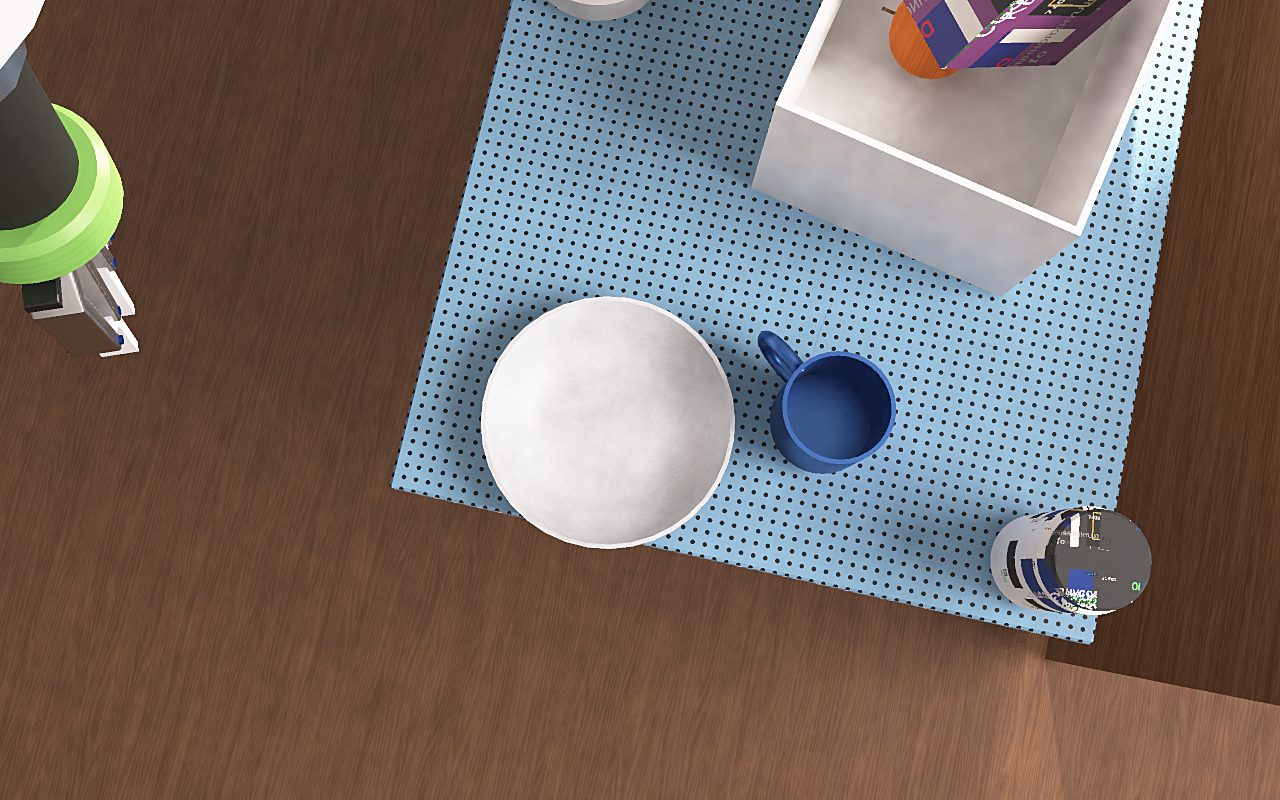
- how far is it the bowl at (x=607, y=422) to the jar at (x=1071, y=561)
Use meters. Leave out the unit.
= 0.330
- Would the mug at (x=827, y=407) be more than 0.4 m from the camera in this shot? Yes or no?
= Yes.
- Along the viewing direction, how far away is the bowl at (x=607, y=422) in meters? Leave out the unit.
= 0.929
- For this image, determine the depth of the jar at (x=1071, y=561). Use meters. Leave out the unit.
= 0.789
